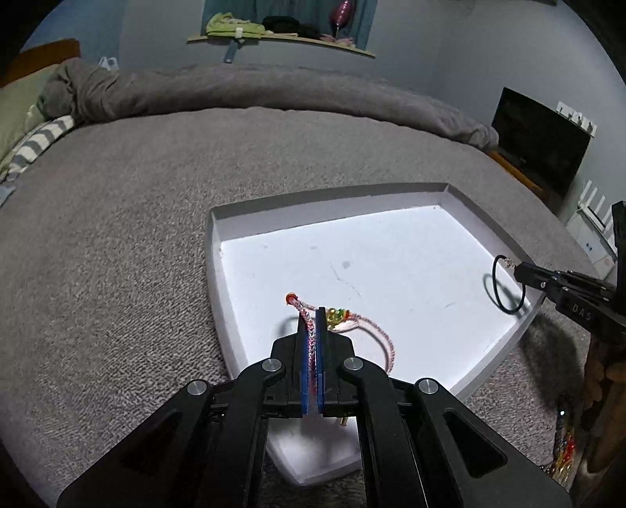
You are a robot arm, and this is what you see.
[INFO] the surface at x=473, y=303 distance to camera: 7.1 inches
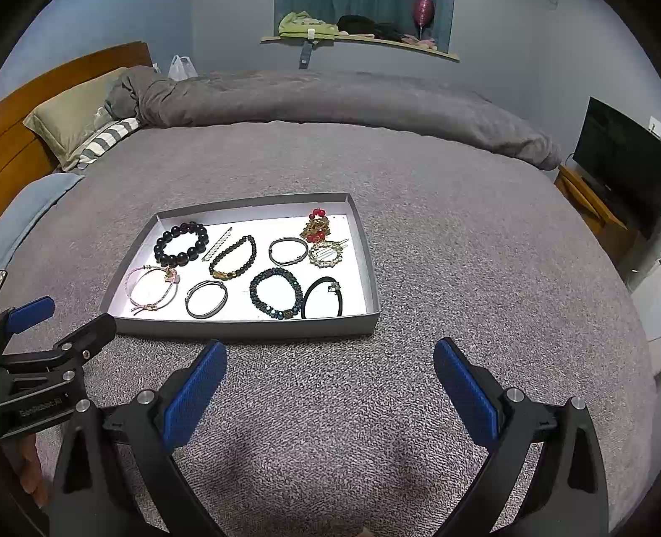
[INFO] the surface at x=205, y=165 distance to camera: 18.9 inches
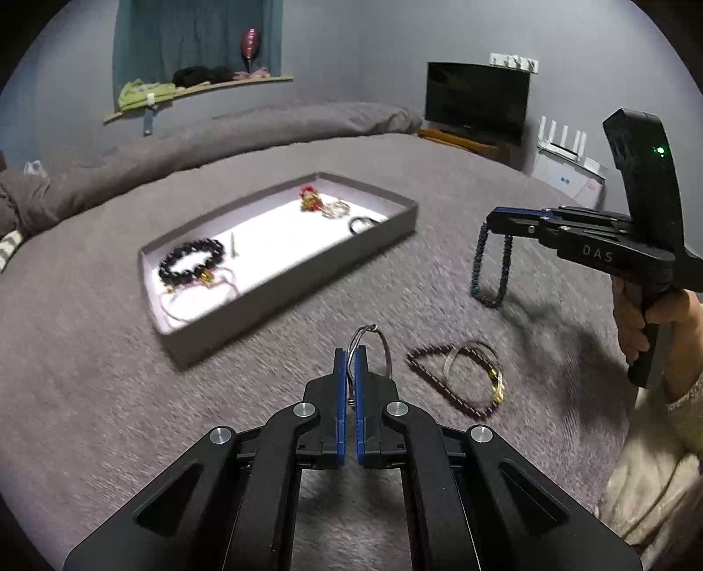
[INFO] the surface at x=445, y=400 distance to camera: 6.0 inches
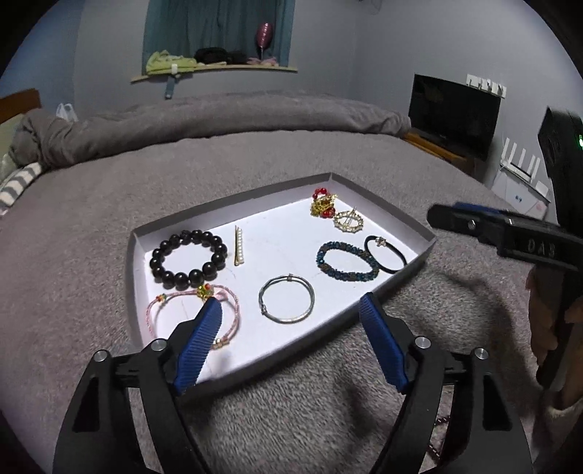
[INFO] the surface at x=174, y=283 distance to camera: 7.4 inches
